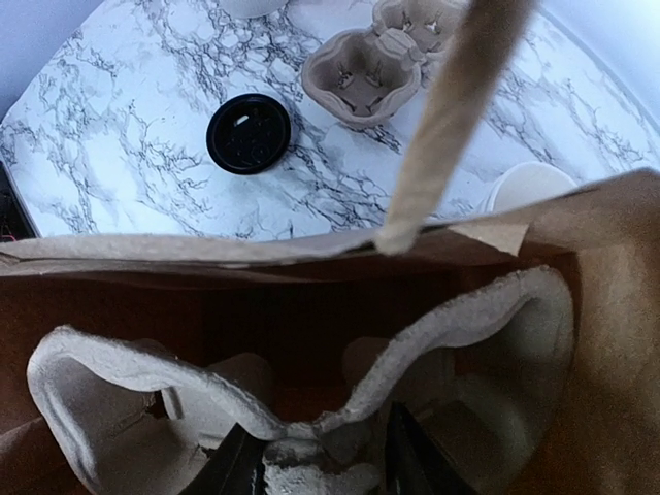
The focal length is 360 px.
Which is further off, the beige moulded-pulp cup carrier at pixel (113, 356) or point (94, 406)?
Point (94, 406).
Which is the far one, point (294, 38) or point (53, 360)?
Point (294, 38).
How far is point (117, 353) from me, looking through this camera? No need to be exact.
7 centimeters.
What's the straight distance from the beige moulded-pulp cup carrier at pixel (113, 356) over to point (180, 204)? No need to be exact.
32 centimeters.
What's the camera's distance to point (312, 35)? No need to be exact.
38 centimeters.
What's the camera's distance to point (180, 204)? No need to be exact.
37 centimeters.
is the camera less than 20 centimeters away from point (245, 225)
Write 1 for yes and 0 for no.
0
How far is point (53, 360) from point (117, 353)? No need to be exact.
3 centimeters.
